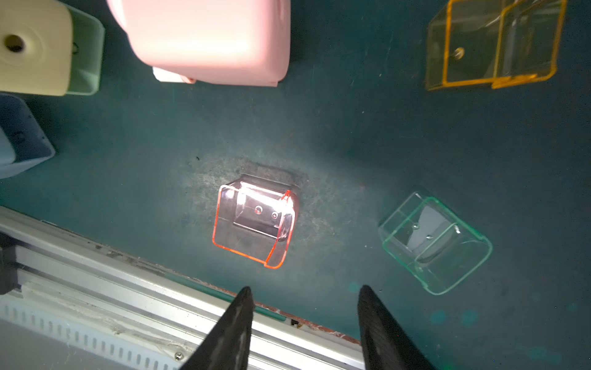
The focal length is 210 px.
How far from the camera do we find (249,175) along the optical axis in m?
0.183

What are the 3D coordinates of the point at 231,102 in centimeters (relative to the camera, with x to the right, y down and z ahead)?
(-5.7, -6.0, 16.9)

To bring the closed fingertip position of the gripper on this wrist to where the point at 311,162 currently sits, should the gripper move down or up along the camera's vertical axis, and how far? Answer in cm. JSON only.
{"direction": "up", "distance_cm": 6.5}

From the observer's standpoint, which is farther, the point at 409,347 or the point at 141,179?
the point at 141,179

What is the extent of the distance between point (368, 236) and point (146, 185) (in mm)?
211

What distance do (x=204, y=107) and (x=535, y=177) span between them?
0.268 meters

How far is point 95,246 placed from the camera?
0.717ft

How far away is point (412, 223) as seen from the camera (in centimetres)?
17.9

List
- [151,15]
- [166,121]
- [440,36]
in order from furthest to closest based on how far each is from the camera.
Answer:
[166,121] > [440,36] > [151,15]

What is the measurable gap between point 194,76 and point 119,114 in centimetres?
10.5

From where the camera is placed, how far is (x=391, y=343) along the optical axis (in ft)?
0.209

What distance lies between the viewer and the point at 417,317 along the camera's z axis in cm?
20.0

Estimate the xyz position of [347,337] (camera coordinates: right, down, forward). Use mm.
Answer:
(48, 151, 216)

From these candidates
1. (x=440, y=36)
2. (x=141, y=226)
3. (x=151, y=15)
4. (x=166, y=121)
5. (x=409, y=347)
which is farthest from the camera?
(x=141, y=226)

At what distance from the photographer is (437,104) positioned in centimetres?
15.5

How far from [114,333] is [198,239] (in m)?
0.160

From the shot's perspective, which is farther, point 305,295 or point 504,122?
point 305,295

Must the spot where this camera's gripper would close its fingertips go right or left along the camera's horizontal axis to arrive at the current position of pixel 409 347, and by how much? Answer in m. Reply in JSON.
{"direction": "right", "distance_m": 0.032}

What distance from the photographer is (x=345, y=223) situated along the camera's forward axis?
18.5 cm

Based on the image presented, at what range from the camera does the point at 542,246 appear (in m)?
0.172

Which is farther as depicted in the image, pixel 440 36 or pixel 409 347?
pixel 440 36

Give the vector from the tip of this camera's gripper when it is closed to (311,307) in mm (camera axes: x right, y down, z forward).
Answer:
(10, 69, 115)

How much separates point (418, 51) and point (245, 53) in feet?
0.413

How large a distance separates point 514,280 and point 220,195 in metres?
0.270

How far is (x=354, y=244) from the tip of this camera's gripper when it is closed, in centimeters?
10.5

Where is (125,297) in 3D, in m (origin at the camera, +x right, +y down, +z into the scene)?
(-0.193, 0.120, 0.228)

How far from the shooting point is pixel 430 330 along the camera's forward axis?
0.664ft
